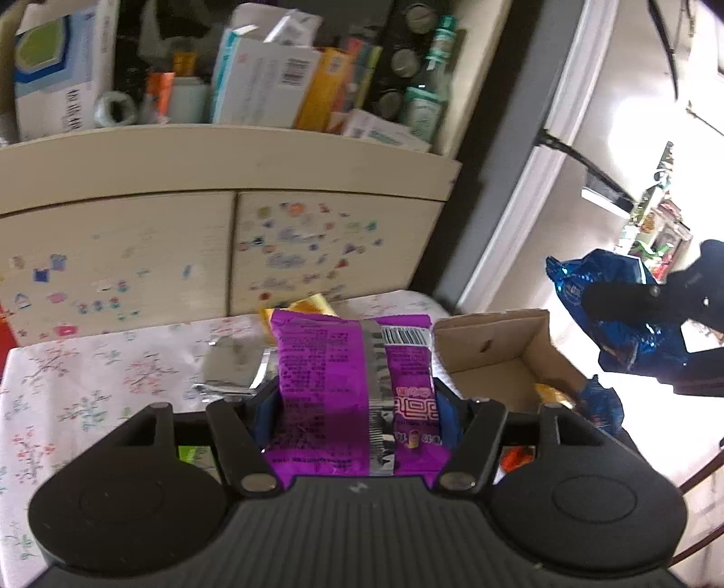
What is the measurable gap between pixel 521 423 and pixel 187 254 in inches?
11.77

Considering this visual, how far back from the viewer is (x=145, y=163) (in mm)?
212

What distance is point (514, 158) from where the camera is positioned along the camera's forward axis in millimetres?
396

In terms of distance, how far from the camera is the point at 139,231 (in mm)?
243

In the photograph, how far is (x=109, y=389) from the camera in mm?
238

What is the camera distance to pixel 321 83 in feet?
0.886

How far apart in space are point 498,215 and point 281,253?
0.996ft

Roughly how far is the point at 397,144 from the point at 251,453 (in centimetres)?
34.9

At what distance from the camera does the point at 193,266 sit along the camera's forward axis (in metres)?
0.297

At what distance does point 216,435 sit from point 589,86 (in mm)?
465

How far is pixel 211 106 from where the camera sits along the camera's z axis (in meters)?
0.234

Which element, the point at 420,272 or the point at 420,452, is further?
the point at 420,272

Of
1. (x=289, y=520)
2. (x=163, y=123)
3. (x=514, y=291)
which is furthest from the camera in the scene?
(x=514, y=291)

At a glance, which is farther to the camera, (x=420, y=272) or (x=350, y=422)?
(x=420, y=272)

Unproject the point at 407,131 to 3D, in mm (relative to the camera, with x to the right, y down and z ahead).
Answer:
(59, -203, 359)

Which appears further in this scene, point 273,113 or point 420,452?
point 273,113

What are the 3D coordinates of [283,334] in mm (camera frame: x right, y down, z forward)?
(-33, 14, 144)

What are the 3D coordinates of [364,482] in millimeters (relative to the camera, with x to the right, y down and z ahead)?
(1, 36, 60)

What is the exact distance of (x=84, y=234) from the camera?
0.214 metres

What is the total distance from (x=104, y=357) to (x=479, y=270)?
0.496 m

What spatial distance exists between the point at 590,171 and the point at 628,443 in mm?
353

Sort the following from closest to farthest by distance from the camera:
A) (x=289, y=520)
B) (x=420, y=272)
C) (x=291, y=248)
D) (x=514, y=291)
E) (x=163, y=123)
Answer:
(x=289, y=520) → (x=163, y=123) → (x=291, y=248) → (x=514, y=291) → (x=420, y=272)

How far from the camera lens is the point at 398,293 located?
478 mm
